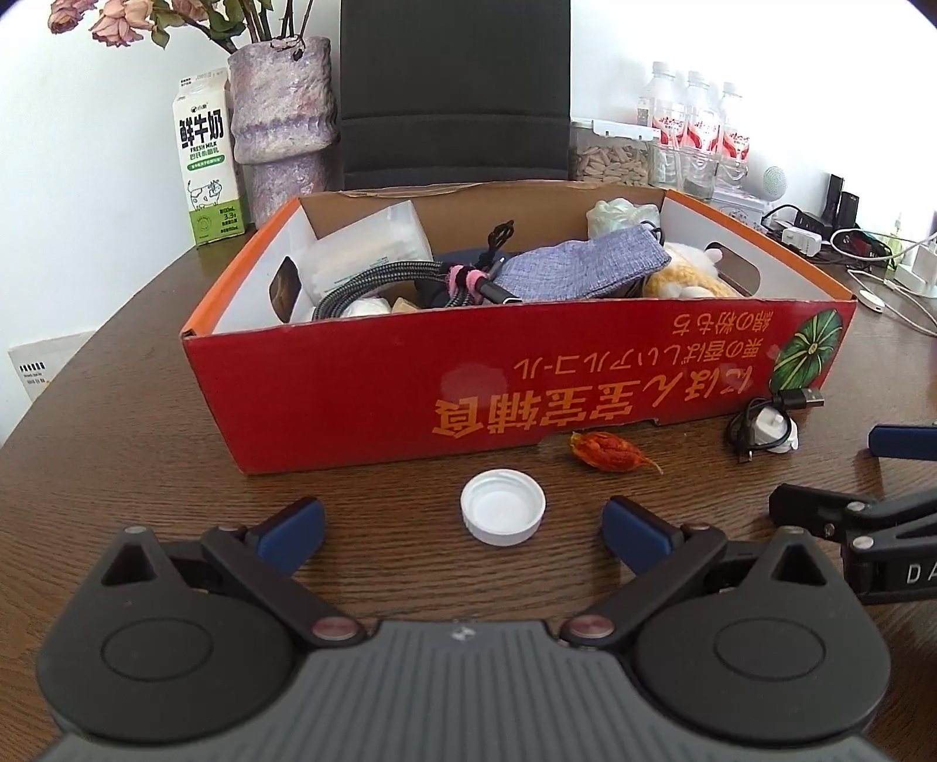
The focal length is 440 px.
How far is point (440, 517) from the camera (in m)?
0.161
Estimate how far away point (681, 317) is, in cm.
15.3
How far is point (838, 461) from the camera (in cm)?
17.1
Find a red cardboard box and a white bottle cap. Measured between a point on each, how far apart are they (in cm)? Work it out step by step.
Red cardboard box: at (410, 387), depth ≈ 15.5 cm
White bottle cap: at (502, 516), depth ≈ 15.1 cm
Gap in the image plane ≈ 5.6 cm
Depth gap = 15.5 - 15.1 = 0.4 cm
Total distance = sqrt(gap in the image plane^2 + depth gap^2) = sqrt(5.6^2 + 0.4^2) = 5.6 cm
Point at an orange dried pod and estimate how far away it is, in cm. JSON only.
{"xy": [609, 452], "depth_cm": 17.0}
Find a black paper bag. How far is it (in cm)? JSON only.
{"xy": [454, 88], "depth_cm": 39.4}
